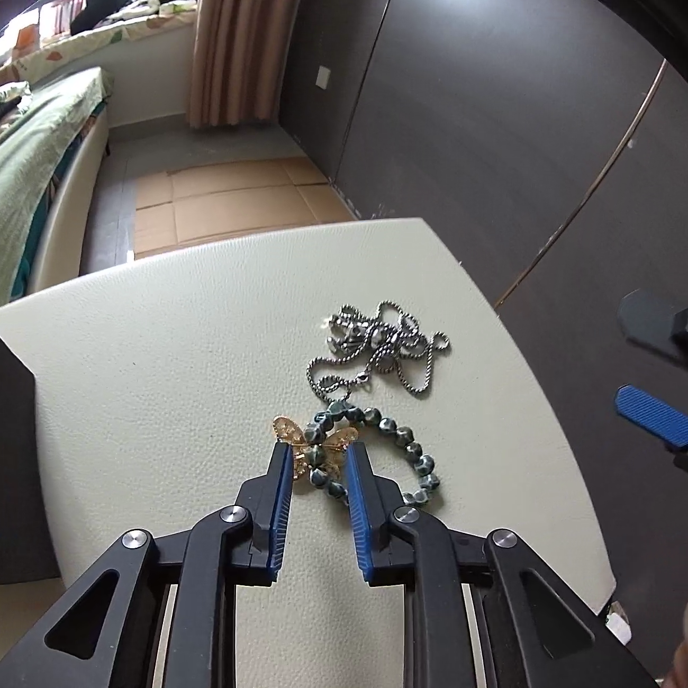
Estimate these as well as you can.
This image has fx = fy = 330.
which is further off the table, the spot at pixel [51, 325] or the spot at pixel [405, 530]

It's the spot at pixel [405, 530].

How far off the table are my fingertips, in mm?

I'd estimate 21 millimeters.

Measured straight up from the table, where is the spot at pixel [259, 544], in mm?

It's 71 millimeters up.

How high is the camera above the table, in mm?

It's 151 millimeters up.

